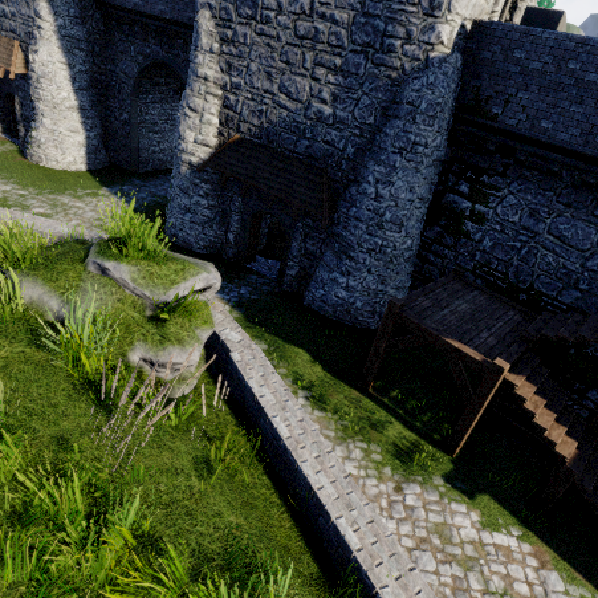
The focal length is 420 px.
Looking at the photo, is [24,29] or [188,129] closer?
[188,129]

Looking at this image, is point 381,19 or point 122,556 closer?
point 122,556

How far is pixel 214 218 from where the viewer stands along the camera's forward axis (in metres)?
18.9

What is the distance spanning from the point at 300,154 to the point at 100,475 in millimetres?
13520

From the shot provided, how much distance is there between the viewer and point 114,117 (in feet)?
83.8

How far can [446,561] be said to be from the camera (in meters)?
8.84

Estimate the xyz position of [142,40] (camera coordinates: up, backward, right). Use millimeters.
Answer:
(13234, -22050, -7993)

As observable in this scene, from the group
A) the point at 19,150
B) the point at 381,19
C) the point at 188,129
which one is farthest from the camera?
the point at 19,150

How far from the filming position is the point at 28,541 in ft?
11.5

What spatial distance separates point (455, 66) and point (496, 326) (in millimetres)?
7651

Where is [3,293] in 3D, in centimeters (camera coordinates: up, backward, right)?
(7, -586, -403)

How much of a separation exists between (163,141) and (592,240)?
78.6 feet

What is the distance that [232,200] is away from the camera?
18.2 m

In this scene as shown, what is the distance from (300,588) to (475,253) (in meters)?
13.2

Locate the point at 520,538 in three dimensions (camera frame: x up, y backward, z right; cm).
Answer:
(-546, -950, 505)

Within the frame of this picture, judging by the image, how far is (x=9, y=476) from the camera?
4.08 m

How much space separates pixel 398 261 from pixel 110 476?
39.5 ft

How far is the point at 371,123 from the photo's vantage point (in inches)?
542

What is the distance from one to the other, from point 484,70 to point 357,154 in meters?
4.41

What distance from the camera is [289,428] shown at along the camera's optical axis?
5370mm

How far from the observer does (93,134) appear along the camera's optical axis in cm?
2484

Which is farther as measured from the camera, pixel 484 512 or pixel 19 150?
pixel 19 150

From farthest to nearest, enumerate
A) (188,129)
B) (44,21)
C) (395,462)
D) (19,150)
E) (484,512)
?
(19,150) > (44,21) > (188,129) > (395,462) > (484,512)
